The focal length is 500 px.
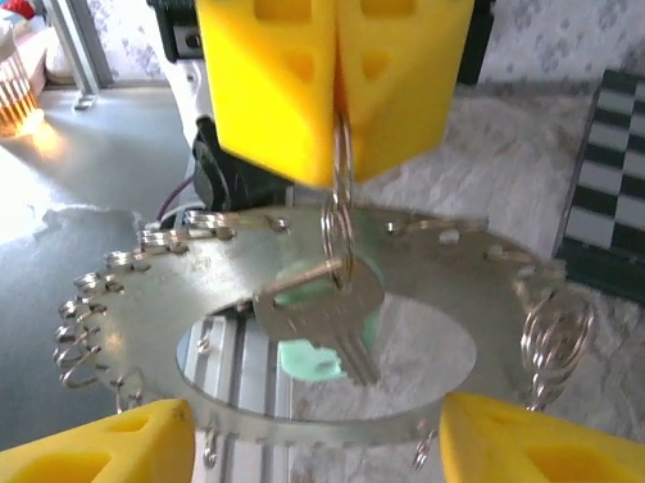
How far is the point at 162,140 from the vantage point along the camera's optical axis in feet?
2.086

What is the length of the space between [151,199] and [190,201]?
45 mm

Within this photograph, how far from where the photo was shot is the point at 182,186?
55.3 centimetres

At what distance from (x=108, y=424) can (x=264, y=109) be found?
2.31 inches

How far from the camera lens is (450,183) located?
57.9 centimetres

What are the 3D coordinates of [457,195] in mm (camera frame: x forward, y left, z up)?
(568, -152, 52)

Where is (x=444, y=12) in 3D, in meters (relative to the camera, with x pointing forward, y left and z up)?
(0.087, -0.021, 0.040)

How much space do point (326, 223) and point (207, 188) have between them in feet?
1.119

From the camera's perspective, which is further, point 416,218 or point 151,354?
point 151,354

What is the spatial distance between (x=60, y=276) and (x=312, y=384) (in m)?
0.276

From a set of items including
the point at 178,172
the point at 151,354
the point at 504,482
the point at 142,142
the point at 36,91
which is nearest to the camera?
the point at 504,482

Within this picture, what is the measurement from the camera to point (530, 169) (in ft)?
1.957

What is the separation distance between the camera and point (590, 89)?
75.7 cm

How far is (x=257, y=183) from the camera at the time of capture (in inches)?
16.01

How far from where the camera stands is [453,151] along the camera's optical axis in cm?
61.9

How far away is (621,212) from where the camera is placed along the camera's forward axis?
49.2 cm

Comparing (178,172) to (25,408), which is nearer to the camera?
(25,408)

